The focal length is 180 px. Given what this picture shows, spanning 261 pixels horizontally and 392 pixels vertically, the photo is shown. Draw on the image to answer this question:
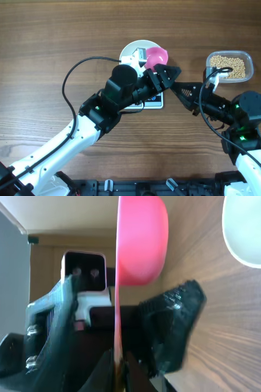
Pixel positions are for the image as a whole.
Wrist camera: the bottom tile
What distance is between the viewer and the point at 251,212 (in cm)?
25.6

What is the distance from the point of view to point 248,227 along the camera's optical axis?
257 millimetres

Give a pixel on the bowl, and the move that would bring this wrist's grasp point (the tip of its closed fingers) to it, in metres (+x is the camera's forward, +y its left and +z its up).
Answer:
(257, 229), offset (0.159, -0.182, 0.125)

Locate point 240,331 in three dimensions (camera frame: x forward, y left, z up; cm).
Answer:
(38.4, -23.0, -7.8)

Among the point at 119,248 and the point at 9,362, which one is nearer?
the point at 119,248

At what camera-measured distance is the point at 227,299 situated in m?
0.428

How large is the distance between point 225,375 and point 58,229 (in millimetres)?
995

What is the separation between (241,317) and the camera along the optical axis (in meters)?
0.380

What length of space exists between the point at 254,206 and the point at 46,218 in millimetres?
881

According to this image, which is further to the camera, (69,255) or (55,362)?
(69,255)

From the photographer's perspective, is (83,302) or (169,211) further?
(169,211)

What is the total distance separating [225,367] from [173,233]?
0.577 meters

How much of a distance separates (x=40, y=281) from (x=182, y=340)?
39.18 inches

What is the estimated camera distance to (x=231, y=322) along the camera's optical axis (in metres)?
0.410

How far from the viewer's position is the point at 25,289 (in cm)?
224.8

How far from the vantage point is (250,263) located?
0.221 meters

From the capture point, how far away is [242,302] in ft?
1.241

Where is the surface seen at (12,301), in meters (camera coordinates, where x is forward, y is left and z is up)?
(2.222, 1.566, -0.097)
